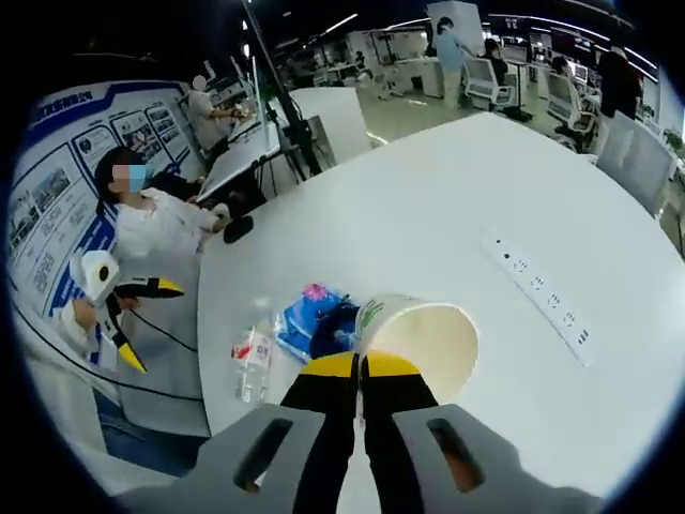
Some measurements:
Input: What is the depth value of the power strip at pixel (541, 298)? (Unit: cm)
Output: The depth is 25.1 centimetres.
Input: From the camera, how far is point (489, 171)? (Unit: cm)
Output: Roughly 46.1 centimetres.
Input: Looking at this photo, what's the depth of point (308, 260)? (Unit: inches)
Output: Close to 16.8 inches.
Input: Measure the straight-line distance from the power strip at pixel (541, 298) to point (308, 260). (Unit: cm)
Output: Estimated: 41.4 centimetres.
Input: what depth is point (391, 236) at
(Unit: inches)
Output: Estimated at 16.3 inches.
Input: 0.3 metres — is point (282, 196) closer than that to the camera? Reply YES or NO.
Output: NO
